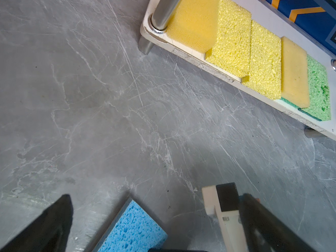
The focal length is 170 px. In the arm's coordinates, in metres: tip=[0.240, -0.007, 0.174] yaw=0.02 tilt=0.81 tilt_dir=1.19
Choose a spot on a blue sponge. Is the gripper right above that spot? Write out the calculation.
Blue sponge: pixel (130, 234)
Going straight down, the gripper lands at: (110, 176)
Offset right in the image ≈ 0.028 m
Offset up in the image ≈ -0.067 m
Image right, in the arm's axes = (cos(yaw), sin(yaw)) = (cos(0.02), sin(0.02)) = (1.000, 0.020)
Image up, in the arm's axes = (-sin(yaw), cos(yaw)) = (-0.020, 1.000)
Move = offset right × image right + offset up × image up = 0.028 × (1.000, 0.020) + (-0.067) × (-0.020, 1.000) = (0.029, -0.066) m
New position = tip + move = (0.240, -0.007) + (0.029, -0.066) = (0.269, -0.073) m
Distance to move = √(0.029² + (-0.066)²) = 0.072 m
Lined up (within 0.02 m)? 0.072 ≥ 0.02, so no
